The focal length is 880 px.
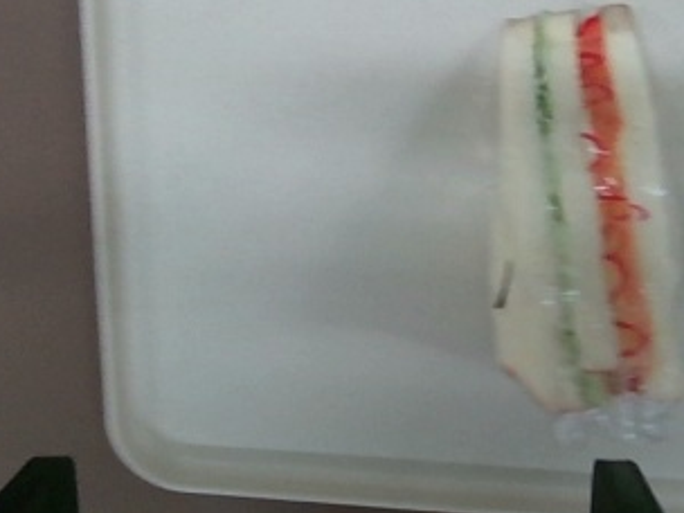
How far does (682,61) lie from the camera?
31.7 centimetres

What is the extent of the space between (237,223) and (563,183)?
14.3cm

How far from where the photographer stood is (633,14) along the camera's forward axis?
31.3 cm

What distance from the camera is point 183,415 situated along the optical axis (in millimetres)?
405

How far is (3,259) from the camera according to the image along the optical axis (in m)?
0.390

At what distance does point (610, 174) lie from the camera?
0.282 m

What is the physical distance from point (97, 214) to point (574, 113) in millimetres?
199

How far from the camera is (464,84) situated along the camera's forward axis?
0.332m

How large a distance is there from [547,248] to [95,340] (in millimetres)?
214

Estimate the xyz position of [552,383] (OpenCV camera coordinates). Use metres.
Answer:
(0.070, 0.042, 0.290)

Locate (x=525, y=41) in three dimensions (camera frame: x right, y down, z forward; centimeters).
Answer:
(6.8, -8.0, 31.4)

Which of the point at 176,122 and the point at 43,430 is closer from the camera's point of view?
the point at 176,122

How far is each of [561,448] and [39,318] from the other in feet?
0.780

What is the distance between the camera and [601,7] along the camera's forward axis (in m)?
0.313

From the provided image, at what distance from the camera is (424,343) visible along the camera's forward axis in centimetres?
37.6

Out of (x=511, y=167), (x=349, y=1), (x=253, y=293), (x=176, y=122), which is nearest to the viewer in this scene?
(x=511, y=167)

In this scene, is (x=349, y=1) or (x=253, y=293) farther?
(x=253, y=293)

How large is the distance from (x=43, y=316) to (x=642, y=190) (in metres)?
0.262

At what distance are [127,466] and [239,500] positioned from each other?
5.4 cm

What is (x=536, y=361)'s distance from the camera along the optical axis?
291mm

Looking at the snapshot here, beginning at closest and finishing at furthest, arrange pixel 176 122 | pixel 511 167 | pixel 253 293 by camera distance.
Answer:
pixel 511 167 → pixel 176 122 → pixel 253 293

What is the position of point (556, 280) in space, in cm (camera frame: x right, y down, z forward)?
(7.0, 0.7, 28.2)

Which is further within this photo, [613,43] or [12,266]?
[12,266]
